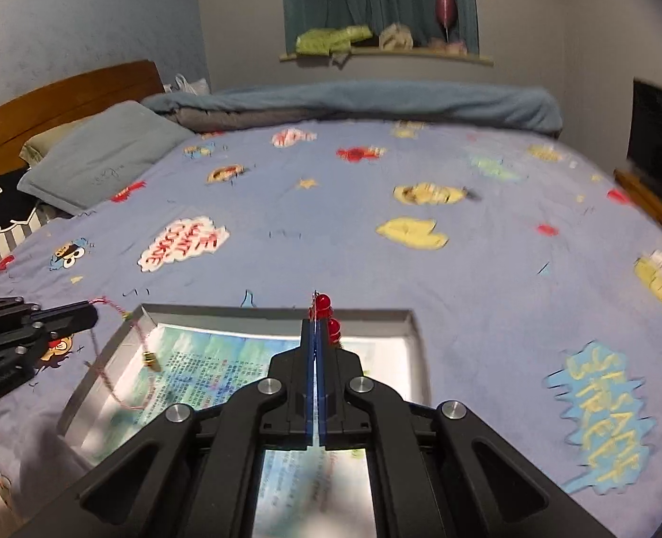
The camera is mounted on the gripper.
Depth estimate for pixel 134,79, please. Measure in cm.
About 112.1 cm.
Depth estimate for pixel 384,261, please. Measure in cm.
About 35.1 cm.
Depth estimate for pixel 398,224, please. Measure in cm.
About 41.2 cm.
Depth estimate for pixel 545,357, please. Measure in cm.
About 20.9 cm.
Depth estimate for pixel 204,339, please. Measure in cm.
About 27.6 cm.
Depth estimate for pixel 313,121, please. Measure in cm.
About 103.0 cm.
